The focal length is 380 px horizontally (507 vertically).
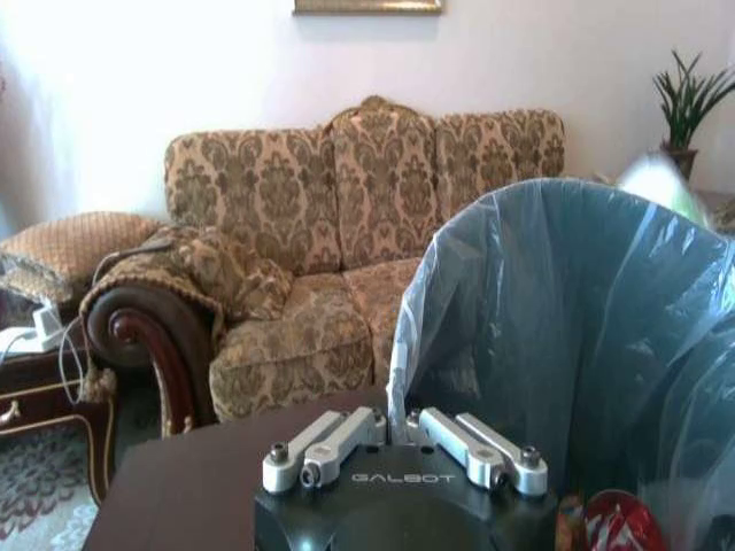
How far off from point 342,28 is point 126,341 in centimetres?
157.9

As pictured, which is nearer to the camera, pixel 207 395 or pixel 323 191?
pixel 207 395

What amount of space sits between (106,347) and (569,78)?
2.71m

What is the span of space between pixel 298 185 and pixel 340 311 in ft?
2.06

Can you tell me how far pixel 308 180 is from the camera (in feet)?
5.95

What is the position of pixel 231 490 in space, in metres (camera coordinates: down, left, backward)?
(0.293, 0.258, -0.684)

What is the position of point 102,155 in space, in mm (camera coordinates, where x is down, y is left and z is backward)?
(-461, 1343, -1859)

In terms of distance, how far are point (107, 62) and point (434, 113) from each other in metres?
1.71

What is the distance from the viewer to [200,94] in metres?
1.91

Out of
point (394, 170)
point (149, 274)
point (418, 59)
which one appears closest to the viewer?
point (149, 274)

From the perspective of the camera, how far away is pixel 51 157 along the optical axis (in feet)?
5.93

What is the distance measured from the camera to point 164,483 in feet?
2.33

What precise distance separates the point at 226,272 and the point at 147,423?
50.8 cm

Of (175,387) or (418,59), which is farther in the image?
(418,59)

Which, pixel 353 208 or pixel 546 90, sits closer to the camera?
pixel 353 208

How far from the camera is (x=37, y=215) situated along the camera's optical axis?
1830 millimetres

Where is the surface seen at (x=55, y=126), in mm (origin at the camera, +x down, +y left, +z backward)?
(-546, 1518, -1789)

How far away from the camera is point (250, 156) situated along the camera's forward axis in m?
1.74

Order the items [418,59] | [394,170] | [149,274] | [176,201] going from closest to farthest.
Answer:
[149,274] < [176,201] < [394,170] < [418,59]

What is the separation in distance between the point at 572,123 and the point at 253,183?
208.1 centimetres

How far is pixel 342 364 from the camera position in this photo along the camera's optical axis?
4.243 feet

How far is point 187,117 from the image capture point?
1.92 metres

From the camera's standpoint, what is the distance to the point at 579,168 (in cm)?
249.7
